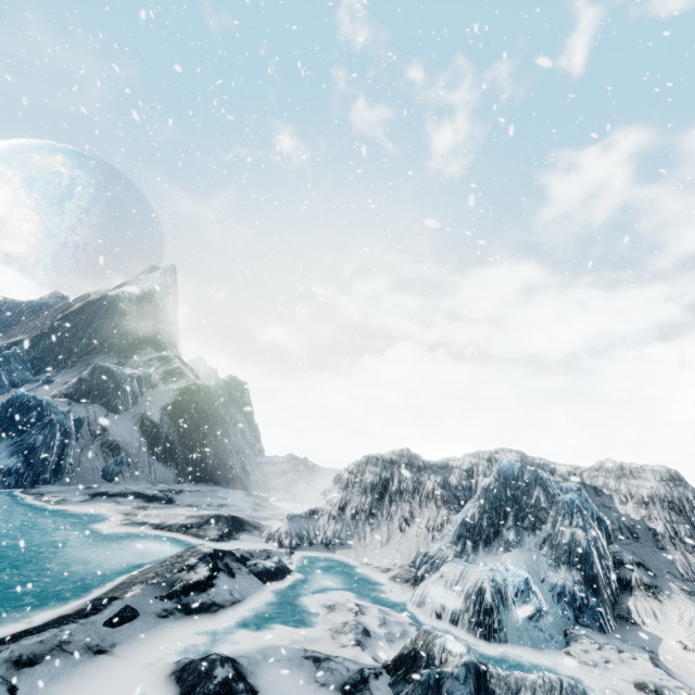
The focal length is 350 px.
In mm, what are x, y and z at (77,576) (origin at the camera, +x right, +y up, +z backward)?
(-8190, -6938, -10547)

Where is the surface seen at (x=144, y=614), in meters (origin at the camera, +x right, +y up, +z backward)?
(-4.63, -6.09, -7.94)

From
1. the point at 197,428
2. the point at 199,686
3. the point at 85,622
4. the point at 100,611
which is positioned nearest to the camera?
the point at 199,686

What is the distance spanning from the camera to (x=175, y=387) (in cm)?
4050

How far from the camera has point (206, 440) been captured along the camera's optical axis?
35.7 metres

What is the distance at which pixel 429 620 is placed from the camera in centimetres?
1009

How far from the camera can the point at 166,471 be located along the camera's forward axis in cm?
3030

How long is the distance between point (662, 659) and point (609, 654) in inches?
67.7

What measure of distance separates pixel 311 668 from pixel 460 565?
6577 mm

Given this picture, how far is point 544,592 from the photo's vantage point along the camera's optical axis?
37.3 feet

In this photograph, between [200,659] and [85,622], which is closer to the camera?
[200,659]

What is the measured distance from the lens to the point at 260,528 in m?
18.0

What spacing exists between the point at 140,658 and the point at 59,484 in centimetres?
2319

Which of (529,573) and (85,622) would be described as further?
(529,573)

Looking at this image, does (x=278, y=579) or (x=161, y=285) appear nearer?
(x=278, y=579)

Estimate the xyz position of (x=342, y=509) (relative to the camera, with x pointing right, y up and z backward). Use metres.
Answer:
(-0.26, -8.62, -18.45)

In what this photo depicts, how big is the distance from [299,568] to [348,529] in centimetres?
434

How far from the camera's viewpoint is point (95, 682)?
590 cm

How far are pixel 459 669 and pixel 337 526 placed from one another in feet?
41.0

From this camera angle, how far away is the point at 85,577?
10531mm

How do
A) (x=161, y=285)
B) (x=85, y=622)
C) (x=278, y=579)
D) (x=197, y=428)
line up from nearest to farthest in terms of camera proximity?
1. (x=85, y=622)
2. (x=278, y=579)
3. (x=197, y=428)
4. (x=161, y=285)

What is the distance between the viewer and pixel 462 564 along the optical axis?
11.6 m

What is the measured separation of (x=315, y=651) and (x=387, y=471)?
42.9ft
